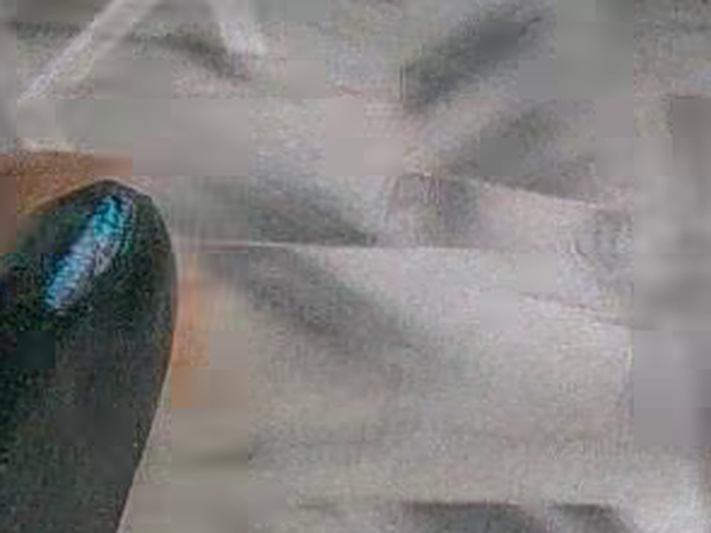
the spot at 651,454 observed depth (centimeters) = 95.3
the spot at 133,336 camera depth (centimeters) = 8.8
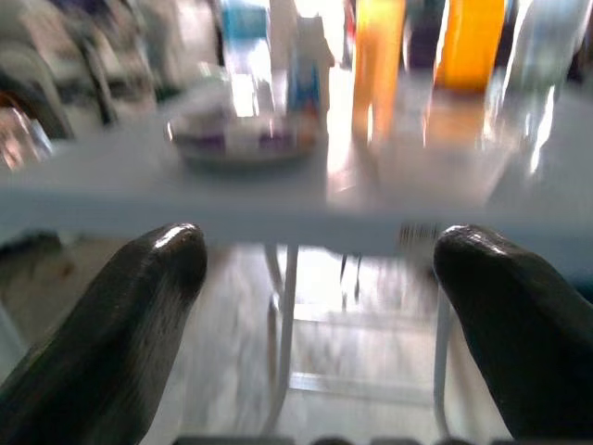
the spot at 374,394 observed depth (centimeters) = 96.2
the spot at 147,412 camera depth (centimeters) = 7.0
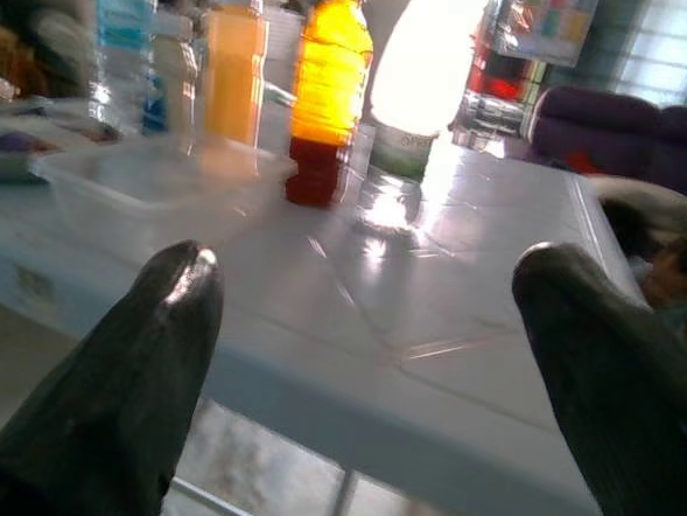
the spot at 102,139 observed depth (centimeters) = 44.3
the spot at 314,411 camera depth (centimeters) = 22.7
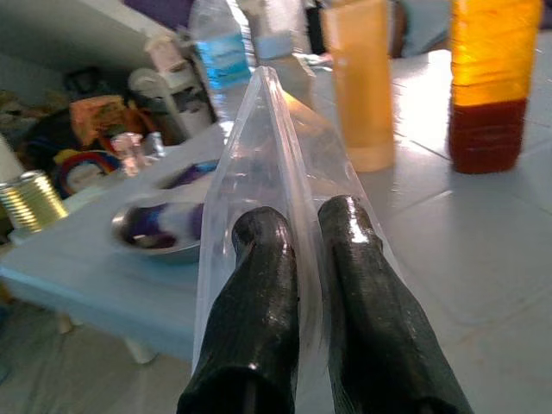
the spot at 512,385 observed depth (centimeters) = 15.3
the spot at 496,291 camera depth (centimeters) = 19.7
